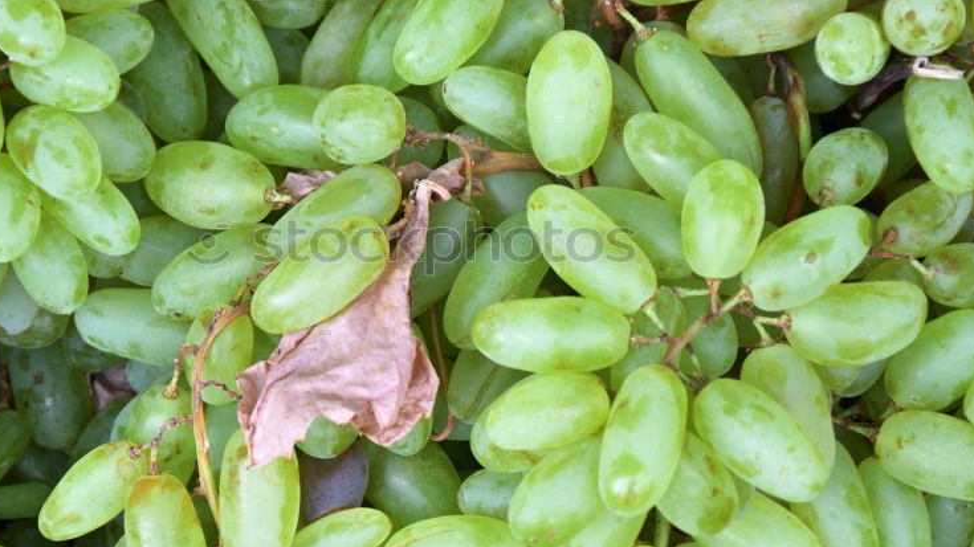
**Question:** The withered leaf at pixel x=351, y=356, length end to end?
A. 0.09 m B. 0.05 m C. 0.32 m D. 0.17 m
**Answer:** B

**Question:** Q: distance between the green grape at pixel x=767, y=9 and the withered leaf at pixel x=351, y=356?
A. 0.04 m B. 0.28 m C. 0.08 m D. 0.15 m
**Answer:** C

